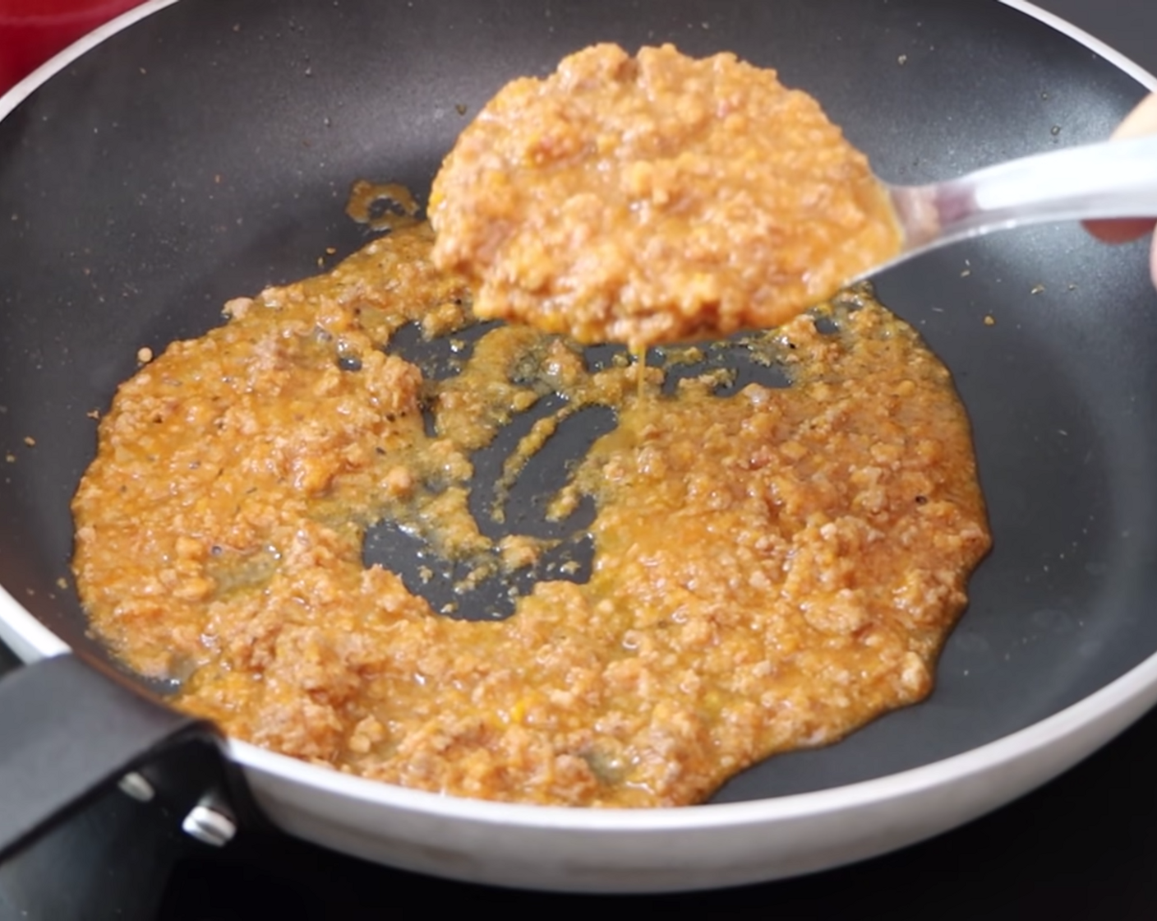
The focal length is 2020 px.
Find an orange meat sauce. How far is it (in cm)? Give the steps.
Location: (601, 652)
Edges: (80, 520), (983, 548)
Size in pixels = √((983 − 80)² + (548 − 520)²) = 903 px
Actual size ≈ 17.7 cm
Distance from the camera = focal length × actual size / size in pixels = 2020 × 17.7 / 903 = 39.6 cm
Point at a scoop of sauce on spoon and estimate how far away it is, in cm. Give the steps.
Location: (655, 201)
Edges: (433, 197), (891, 207)
Size in pixels = √((891 − 433)² + (207 − 197)²) = 458 px
Actual size ≈ 8.1 cm
Distance from the camera = focal length × actual size / size in pixels = 2020 × 8.1 / 458 = 35.7 cm
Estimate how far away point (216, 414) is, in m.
0.416
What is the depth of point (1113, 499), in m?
0.406
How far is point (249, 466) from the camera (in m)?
0.407
